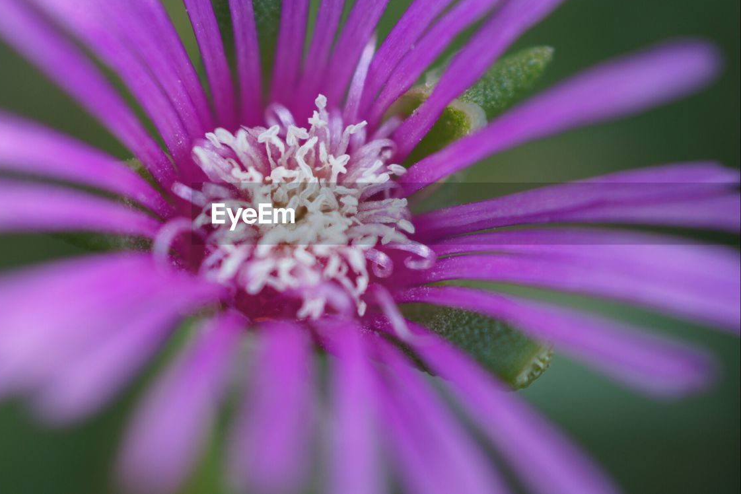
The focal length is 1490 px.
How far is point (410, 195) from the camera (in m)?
0.07
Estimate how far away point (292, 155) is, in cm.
6.8
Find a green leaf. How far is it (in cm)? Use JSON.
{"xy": [486, 342], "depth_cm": 6.0}
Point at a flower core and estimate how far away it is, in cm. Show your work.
Location: (319, 201)
Edge pixels: (195, 161), (433, 257)
Size in the image = sqrt((433 - 195)**2 + (257 - 161)**2) = 257 px
Actual size ~ 1.1 cm
Distance = focal length * actual size / size in the image = 1490 * 1.1 / 257 = 6.4 cm
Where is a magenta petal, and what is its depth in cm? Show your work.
Location: (588, 339)
Edge pixels: (397, 294), (710, 380)
Size in the image = sqrt((710 - 397)**2 + (380 - 294)**2) = 325 px
Actual size ~ 1.2 cm
Distance = focal length * actual size / size in the image = 1490 * 1.2 / 325 = 5.5 cm
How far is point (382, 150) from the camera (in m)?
0.07
